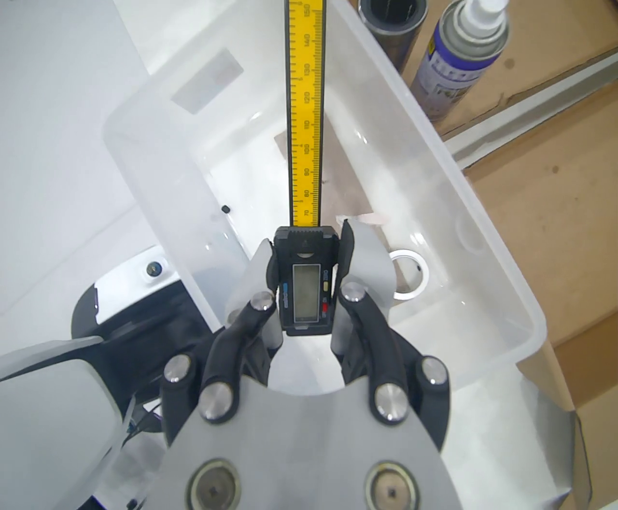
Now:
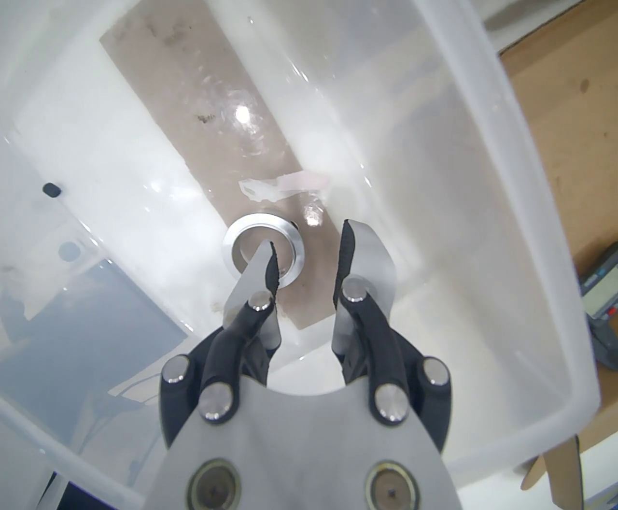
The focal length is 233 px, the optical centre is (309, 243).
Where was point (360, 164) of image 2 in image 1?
[409, 211]
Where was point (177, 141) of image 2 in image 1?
hidden
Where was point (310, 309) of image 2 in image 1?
hidden
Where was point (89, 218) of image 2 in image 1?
[240, 229]
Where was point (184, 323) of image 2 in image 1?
hidden
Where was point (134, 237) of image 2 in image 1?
hidden
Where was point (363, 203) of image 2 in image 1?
[410, 235]
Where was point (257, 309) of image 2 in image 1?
on the gripper
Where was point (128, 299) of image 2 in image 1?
hidden
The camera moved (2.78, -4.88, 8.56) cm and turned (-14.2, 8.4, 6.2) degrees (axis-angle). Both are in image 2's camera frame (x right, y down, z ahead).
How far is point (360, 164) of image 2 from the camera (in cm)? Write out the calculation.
Match in image 1: (409, 211)
Lens distortion: small
Corrected for the turn = (409, 211) rotated by (14.2, -8.4, -6.2) degrees = (369, 143)
Parallax in y = 143 - 164 = -21 px
Pixels from centre = 143 - 243 = -100 px
Depth = (focal length * move down - pixels from centre * move ahead) / parallax = (233 * (-4.88) - (-100) * 8.56) / (-21) = (-1137.04 - (-856)) / (-21) = -281.04 / (-21) = 13.4 cm
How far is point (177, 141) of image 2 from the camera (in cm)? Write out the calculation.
Match in image 1: hidden, so can't triangulate
Depth ≈ 12.7 cm
